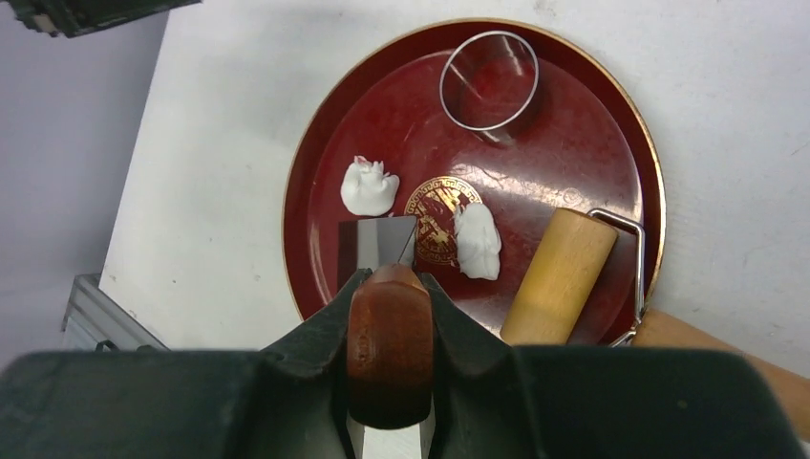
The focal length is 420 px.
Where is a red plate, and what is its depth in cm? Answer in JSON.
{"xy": [578, 164], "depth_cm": 28.4}
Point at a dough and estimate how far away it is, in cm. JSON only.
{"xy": [370, 186], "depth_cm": 35.3}
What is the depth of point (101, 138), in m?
0.570
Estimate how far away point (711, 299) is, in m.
0.248
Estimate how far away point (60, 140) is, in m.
0.535
